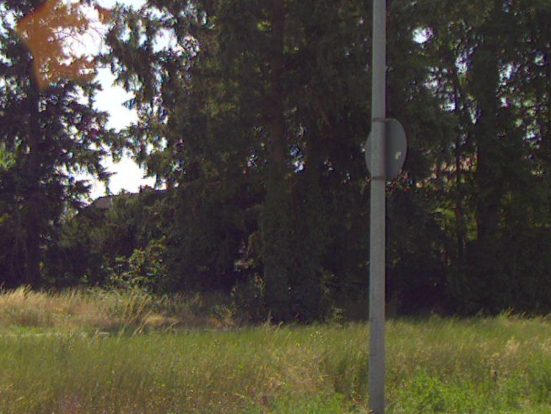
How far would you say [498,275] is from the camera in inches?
1297

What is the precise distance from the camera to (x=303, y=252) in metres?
27.1

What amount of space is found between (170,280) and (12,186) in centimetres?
830

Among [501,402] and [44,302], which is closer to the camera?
[501,402]

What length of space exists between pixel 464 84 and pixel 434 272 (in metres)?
6.85

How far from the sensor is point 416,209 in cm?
2861

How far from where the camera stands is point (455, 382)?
9.98 metres

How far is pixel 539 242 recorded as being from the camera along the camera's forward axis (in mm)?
34106

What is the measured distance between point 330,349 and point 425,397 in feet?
4.89

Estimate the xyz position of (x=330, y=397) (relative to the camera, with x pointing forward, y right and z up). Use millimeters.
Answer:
(8557, 522, -1825)

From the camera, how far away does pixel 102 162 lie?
4299 centimetres

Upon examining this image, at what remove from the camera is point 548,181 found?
32.5 m

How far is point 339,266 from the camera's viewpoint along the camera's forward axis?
34.5m

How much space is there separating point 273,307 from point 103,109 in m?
19.3

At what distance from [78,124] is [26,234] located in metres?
5.71

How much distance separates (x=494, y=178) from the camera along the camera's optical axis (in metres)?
33.3

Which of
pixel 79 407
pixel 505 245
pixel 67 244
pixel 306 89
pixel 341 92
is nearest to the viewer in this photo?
pixel 79 407

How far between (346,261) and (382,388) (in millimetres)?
24528

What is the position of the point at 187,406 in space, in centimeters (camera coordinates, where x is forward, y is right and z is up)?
(817, -86, -189)

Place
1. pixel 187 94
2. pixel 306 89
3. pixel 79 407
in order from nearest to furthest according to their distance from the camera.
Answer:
pixel 79 407, pixel 306 89, pixel 187 94

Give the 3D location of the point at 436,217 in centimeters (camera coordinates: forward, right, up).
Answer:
(3383, 585, -42)

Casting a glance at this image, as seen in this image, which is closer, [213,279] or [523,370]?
[523,370]
